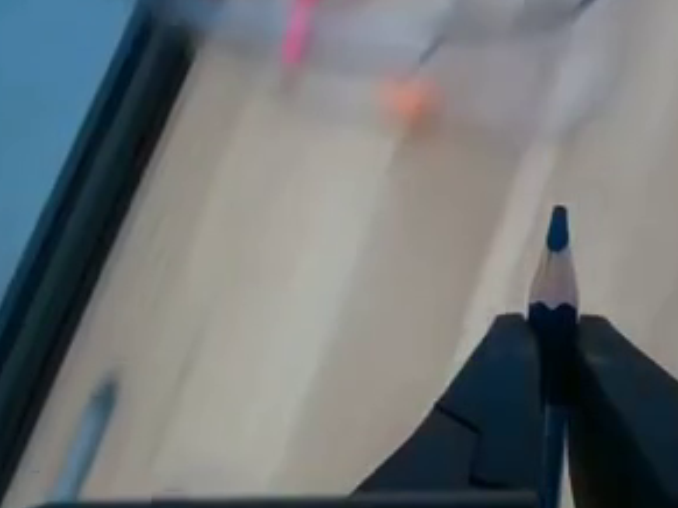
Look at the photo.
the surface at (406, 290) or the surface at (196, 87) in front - The surface at (406, 290)
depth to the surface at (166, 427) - 298 mm
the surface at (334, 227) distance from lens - 292 mm
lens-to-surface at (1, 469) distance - 310 mm
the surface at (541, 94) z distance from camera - 276 mm
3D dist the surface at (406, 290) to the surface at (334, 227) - 38 mm
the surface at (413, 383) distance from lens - 269 mm
